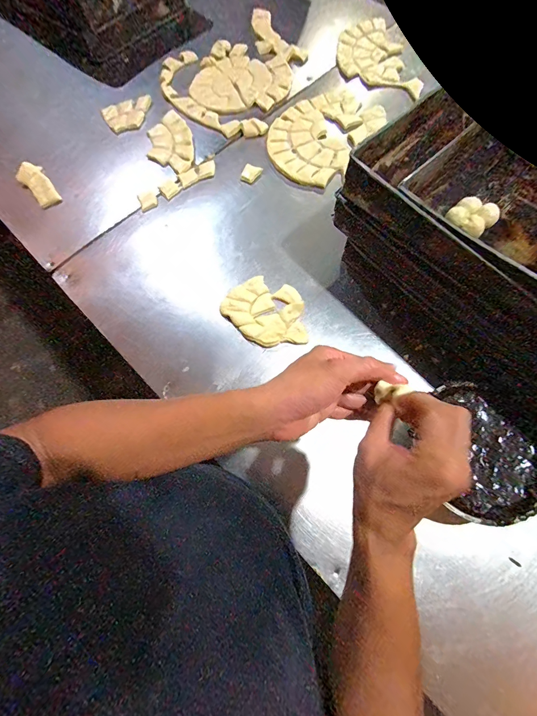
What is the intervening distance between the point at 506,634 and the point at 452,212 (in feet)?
2.056

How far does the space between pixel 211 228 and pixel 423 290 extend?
17.85 inches

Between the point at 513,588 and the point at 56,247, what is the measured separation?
1119mm

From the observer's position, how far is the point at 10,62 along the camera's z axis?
0.868 metres

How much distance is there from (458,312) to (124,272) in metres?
0.643

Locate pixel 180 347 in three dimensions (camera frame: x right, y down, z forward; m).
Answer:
(-0.170, -0.020, 0.610)

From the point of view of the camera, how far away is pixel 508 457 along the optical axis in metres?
0.491

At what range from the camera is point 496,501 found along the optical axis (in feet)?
1.518

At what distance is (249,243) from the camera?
688mm

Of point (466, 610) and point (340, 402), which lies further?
point (466, 610)

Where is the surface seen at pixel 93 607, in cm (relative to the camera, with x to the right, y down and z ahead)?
(-15.4, 22.0, 27.9)

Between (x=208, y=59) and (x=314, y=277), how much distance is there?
28.58 inches

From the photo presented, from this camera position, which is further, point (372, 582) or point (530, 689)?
point (530, 689)

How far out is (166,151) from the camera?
0.766m

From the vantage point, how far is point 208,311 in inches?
24.64

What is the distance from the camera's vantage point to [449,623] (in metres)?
0.469

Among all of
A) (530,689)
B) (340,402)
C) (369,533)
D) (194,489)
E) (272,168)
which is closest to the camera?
(369,533)

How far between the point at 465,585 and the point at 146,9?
157.5cm

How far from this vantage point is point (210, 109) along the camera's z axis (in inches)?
32.02

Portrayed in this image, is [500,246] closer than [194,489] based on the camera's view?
No

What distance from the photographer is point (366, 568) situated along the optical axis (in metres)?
0.267

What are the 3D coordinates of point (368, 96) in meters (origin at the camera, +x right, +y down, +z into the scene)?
(0.255, -0.670, 0.813)

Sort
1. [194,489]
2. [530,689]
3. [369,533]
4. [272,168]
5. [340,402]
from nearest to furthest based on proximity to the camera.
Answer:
[369,533], [340,402], [194,489], [530,689], [272,168]
